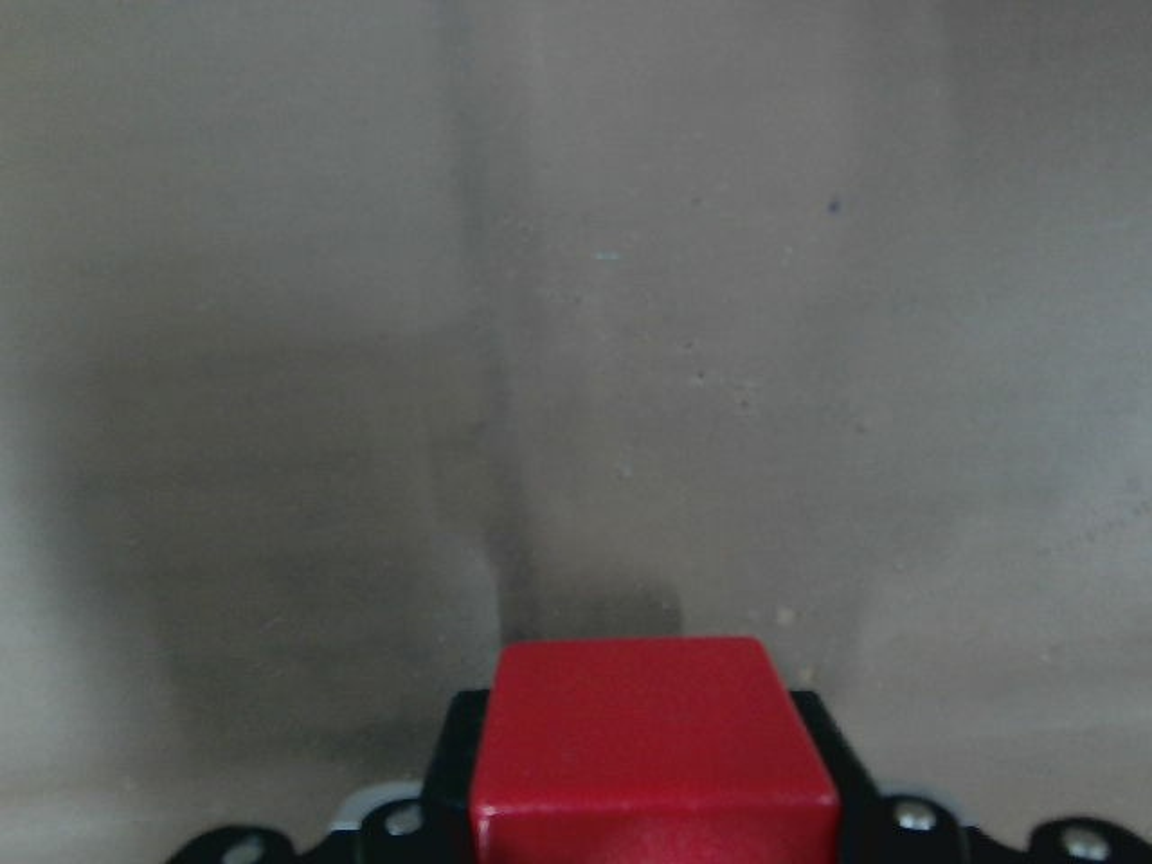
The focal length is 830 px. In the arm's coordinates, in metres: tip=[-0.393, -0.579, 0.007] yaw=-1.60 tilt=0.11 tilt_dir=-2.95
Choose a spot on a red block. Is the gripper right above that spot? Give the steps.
Red block: at (634, 751)
Going straight down, the gripper lands at: (638, 692)
Error right in the image ≈ -0.006 m
Error up in the image ≈ 0.020 m (measured in the arm's xy plane; from this camera angle, the point appears below the landing spot)
Image right, in the arm's axes = (cos(yaw), sin(yaw)) = (cos(-1.60), sin(-1.60)) = (-0.029, -1.000)
Image up, in the arm's axes = (-sin(yaw), cos(yaw)) = (1.000, -0.029)
Move = error right * image right + error up * image up = -0.006 * (-0.029, -1.000) + 0.020 * (1.000, -0.029) = (0.020, 0.005) m
Target = tip + move = (-0.393, -0.579) + (0.020, 0.005) = (-0.373, -0.574) m
Length of the move = sqrt(0.020^2 + 0.005^2) = 0.021 m
Lined up (within 0.02 m)? 0.021 >= 0.02, so no
